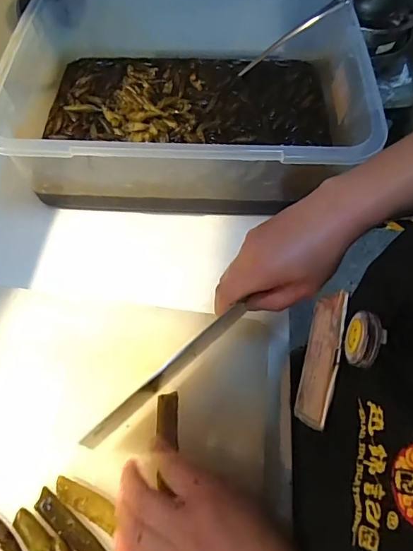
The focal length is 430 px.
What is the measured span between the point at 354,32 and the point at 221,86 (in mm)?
182

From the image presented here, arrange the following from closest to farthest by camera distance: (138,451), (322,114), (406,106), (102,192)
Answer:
(138,451) → (102,192) → (322,114) → (406,106)

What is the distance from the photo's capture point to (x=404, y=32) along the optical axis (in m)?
1.05

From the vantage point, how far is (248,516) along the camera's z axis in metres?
0.34

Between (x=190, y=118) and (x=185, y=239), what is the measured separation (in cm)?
16.1

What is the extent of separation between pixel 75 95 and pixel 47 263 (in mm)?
242

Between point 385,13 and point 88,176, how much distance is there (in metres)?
1.00

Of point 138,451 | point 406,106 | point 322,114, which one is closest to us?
point 138,451

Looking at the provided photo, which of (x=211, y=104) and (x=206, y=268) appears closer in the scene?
(x=206, y=268)

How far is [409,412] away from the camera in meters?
0.23

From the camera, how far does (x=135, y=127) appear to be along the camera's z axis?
524 millimetres

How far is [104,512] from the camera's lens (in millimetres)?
374

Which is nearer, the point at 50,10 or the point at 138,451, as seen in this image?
the point at 138,451

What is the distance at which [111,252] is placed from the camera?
1.661 ft

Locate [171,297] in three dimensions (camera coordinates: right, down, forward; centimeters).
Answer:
(-3.8, 2.0, 47.8)

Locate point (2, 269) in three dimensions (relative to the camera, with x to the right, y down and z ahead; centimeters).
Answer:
(-23.9, -1.0, 50.6)

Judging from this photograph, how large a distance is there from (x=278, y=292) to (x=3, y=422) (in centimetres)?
28.4

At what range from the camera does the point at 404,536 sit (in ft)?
0.72

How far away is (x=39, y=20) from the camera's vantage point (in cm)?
49.4

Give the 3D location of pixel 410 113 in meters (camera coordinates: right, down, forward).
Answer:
(0.609, -0.489, 1.250)

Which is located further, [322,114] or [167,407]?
[322,114]

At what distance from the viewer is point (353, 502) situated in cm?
25.5

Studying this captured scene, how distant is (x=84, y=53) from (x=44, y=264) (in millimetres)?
325
